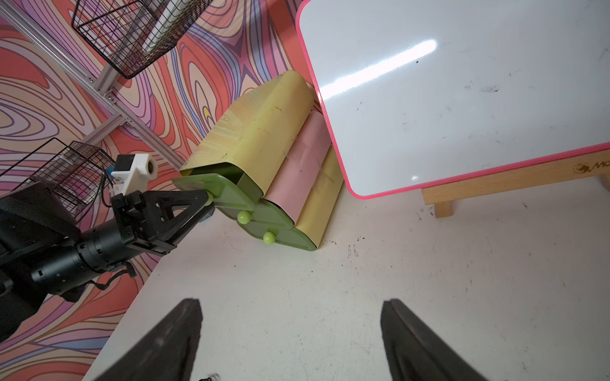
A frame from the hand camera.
Lateral offset direction of the top drawer at (x=227, y=192) relative to the TCP: left or right?
[A] right
[B] left
Answer: [B]
How much more must the gripper move forward for its fingers to be level with the top drawer at (x=227, y=192)?
[A] 0.201 meters
[B] 0.426 meters
Answer: [A]
